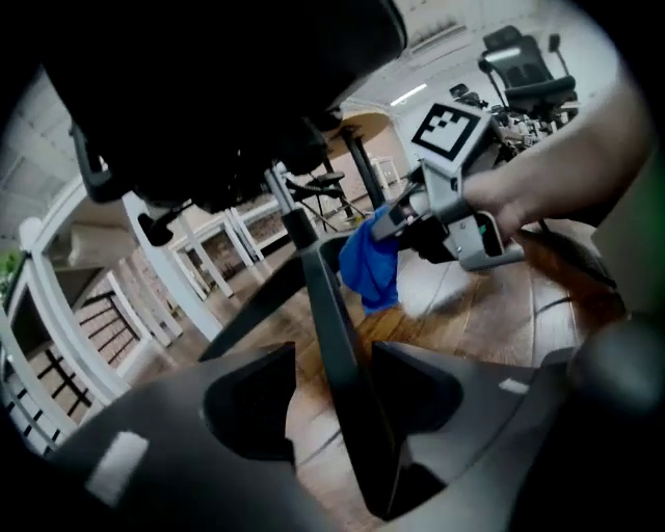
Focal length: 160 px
Query: distance camera the spot at [429, 201]
Reply in plain English.
Result: The spot at [429, 201] sits about 12.2 cm away.
Query: distance camera the stiff chair leg at [322, 302]
Reply in plain English.
Result: The stiff chair leg at [322, 302] sits about 16.2 cm away.
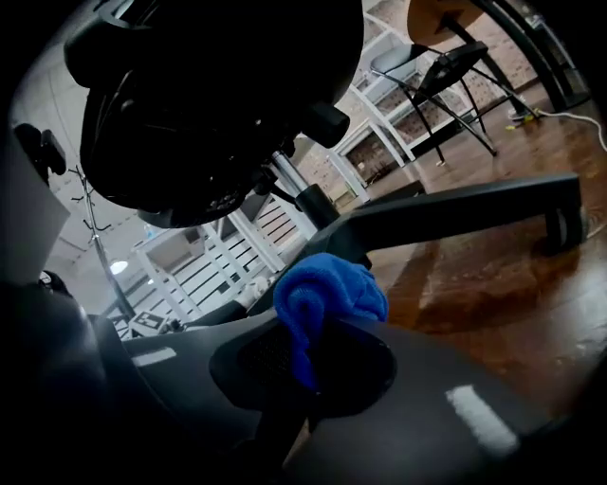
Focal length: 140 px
Query: distance camera the blue cloth at [326, 294]
Reply in plain English.
Result: The blue cloth at [326, 294] sits about 8.7 cm away.
Query: distance camera the spot at [271, 349]
Reply in plain English.
Result: The spot at [271, 349] sits about 7.1 cm away.
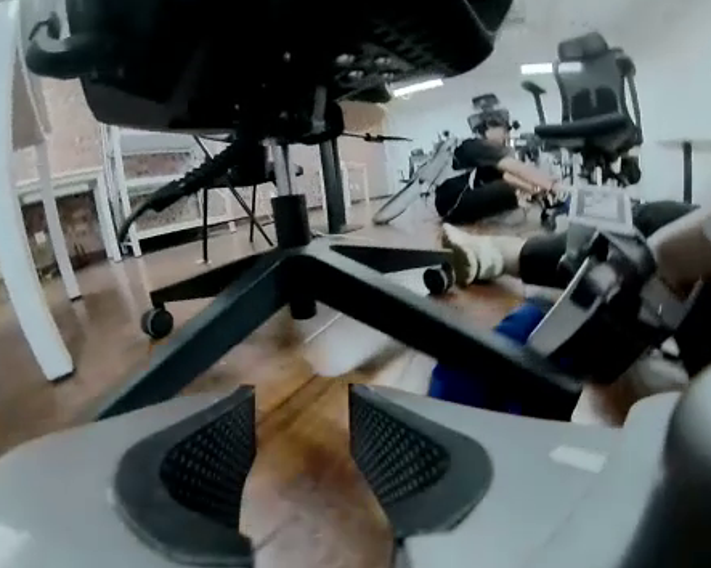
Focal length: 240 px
Query: distance camera the spot at [201, 262]
Reply in plain English.
Result: The spot at [201, 262] sits about 102.8 cm away.
Query: distance camera the spot at [280, 437]
Reply in plain English.
Result: The spot at [280, 437] sits about 22.9 cm away.
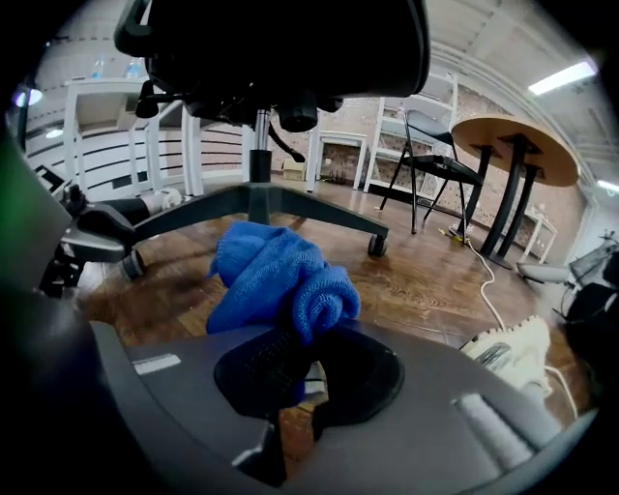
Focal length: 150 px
Query: distance camera the spot at [394, 192]
Reply in plain English.
Result: The spot at [394, 192] sits about 214.8 cm away.
Query: distance camera the spot at [269, 153]
Reply in plain English.
Result: The spot at [269, 153] sits about 28.1 cm away.
